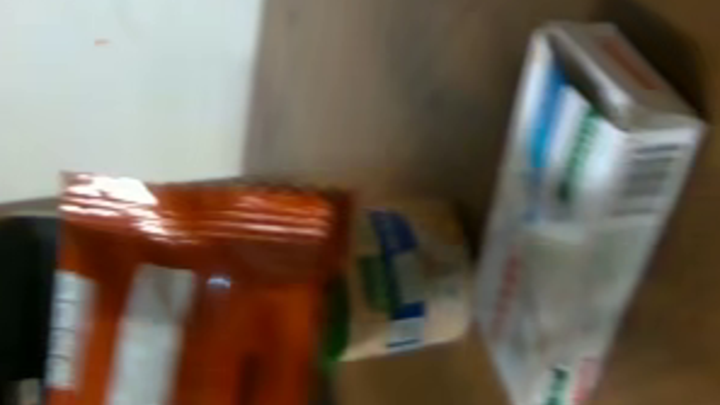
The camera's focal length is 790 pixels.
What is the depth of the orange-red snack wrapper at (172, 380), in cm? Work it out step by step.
Physical size: about 4.7 cm
Edges: (49, 370), (308, 392)
Size in pixels = sqrt((308 - 49)^2 + (392 - 370)^2) = 260 px
Distance = focal length * physical size / size in pixels = 790 * 4.7 / 260 = 14.3 cm
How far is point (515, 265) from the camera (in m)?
0.251
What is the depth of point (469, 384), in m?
0.366
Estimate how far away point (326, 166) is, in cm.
60.7
